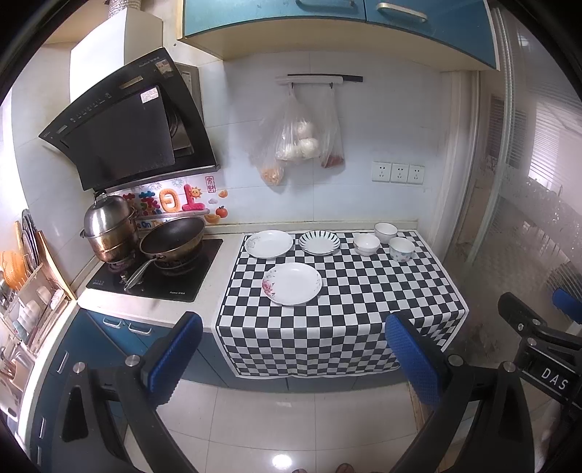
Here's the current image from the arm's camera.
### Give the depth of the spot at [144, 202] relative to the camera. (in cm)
Looks like 100 cm.

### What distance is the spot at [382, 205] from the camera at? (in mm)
Depth: 1001 mm.

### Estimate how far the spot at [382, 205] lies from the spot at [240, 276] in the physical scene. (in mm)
Around 722 mm.

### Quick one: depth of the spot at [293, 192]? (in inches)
Estimated at 39 in.

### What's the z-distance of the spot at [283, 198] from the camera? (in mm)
The spot at [283, 198] sits about 1003 mm away.

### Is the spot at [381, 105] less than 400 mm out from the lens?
no

